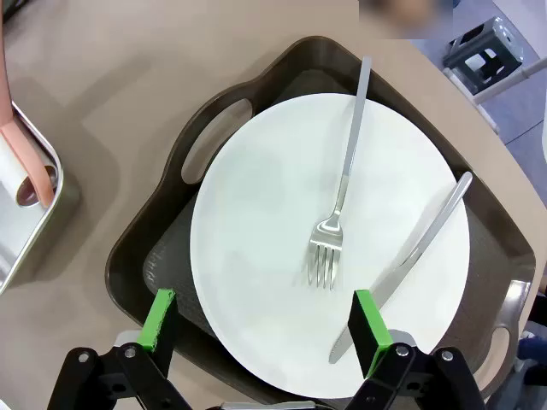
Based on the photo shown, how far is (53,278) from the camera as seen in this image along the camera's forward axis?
0.681 feet

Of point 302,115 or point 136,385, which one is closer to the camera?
point 136,385

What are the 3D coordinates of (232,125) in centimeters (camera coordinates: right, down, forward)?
(-3.5, -7.1, 25.4)

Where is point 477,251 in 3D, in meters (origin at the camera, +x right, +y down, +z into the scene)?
(0.225, 0.046, 0.292)

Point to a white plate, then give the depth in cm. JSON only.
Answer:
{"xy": [256, 231], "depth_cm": 23.2}

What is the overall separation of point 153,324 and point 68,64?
26.8 centimetres

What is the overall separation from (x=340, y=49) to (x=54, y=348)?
1.224 feet

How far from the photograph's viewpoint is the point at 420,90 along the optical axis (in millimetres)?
302

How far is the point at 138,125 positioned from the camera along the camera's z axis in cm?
23.7

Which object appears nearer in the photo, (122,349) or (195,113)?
(122,349)

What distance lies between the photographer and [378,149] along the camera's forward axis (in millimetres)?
258

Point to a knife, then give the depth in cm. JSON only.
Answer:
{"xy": [414, 254], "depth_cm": 25.9}

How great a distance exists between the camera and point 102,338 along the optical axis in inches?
8.30

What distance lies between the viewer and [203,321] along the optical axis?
230mm

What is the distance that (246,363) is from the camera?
0.21 m

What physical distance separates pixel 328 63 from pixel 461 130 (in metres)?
0.18

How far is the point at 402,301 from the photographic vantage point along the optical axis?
0.25m

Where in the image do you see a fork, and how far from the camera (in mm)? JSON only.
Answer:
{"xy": [343, 188], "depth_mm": 248}

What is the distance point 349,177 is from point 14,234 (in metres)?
0.30

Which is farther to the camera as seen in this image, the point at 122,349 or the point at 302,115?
the point at 302,115
